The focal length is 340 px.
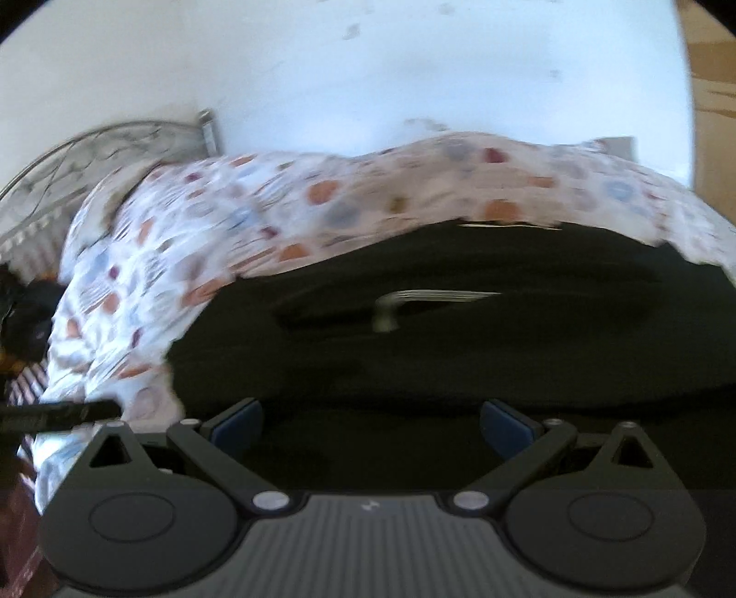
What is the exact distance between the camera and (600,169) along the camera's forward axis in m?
0.478

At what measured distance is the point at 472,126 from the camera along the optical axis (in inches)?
45.84

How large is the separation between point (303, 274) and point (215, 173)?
48.5 cm

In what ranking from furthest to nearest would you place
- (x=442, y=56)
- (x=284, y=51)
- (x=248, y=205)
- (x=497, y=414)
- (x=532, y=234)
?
(x=284, y=51), (x=442, y=56), (x=248, y=205), (x=532, y=234), (x=497, y=414)

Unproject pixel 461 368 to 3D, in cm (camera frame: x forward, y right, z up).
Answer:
(24.3, 6.5, -3.5)

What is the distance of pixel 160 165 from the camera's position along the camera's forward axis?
81.2 centimetres

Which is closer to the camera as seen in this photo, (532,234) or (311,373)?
(311,373)

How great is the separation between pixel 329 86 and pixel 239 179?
965 millimetres

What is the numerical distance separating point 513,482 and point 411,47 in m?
1.503

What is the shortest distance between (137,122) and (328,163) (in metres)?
1.335

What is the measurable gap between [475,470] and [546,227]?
346 mm

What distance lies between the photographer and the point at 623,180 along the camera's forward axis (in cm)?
44.2

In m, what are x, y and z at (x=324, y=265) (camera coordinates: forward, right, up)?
(0.441, -0.062, 0.072)

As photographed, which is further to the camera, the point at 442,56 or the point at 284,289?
the point at 442,56

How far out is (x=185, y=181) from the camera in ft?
2.170

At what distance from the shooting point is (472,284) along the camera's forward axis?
0.317 m

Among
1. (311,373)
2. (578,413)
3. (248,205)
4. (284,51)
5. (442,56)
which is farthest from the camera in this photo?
(284,51)

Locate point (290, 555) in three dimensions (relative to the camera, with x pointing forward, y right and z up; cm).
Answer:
(4.2, -1.2, -3.5)

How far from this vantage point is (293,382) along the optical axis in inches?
10.28

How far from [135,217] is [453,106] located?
3.901 feet

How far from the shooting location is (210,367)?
30.5cm

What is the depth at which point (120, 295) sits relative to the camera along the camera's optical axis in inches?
21.79

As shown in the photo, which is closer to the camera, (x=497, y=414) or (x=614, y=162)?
(x=497, y=414)
